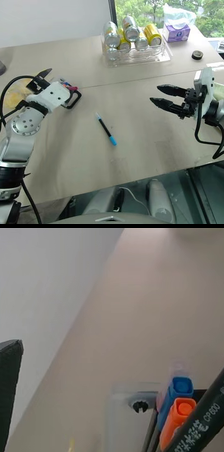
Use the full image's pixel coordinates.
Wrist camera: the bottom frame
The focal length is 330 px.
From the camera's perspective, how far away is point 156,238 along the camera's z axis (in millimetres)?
407

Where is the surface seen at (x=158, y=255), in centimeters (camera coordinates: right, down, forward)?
(5.5, -10.0, 37.9)

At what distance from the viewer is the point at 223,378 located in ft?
0.295

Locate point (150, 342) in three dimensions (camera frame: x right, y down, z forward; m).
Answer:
(0.037, 0.001, 0.316)

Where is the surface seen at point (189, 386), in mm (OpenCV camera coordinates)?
(33, 20, 143)

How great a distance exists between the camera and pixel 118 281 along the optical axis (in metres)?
0.457

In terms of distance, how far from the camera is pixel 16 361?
95 millimetres

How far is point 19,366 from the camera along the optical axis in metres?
0.099

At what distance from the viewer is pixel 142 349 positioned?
0.323 m

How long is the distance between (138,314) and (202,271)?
0.315 feet

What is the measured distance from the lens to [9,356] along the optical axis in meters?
0.089

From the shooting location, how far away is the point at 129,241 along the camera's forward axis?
499mm

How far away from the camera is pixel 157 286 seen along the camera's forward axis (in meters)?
0.349
